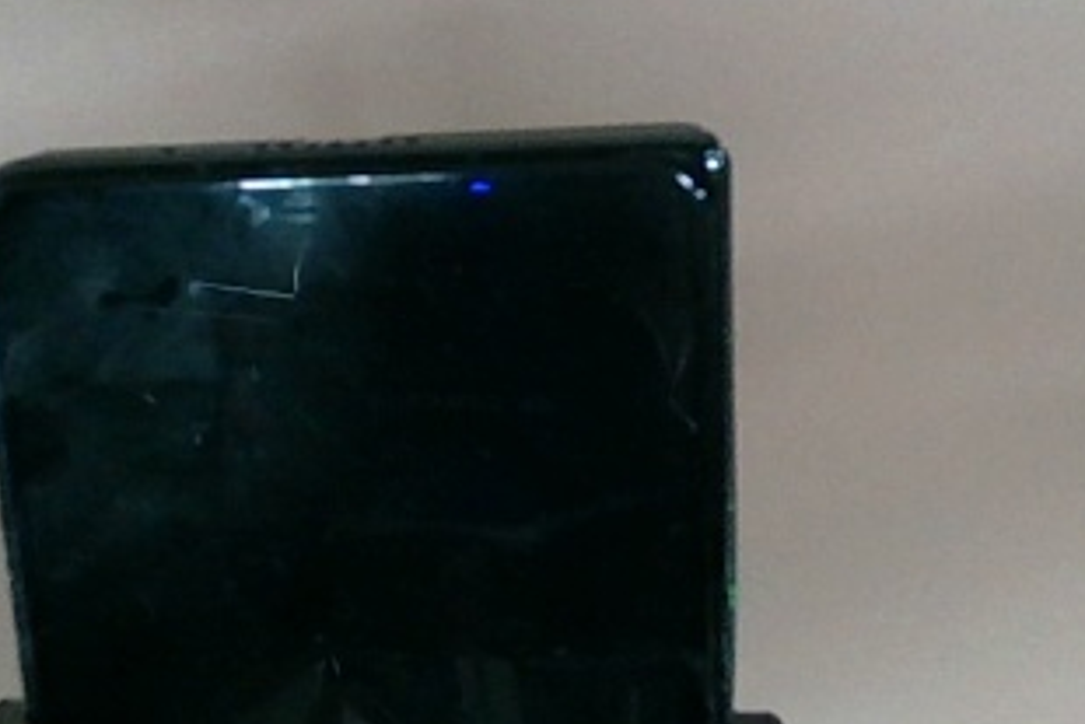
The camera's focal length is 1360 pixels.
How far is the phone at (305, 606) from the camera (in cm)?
13.6
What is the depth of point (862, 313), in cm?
34.3
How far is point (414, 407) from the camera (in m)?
0.130
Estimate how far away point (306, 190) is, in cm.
12.7
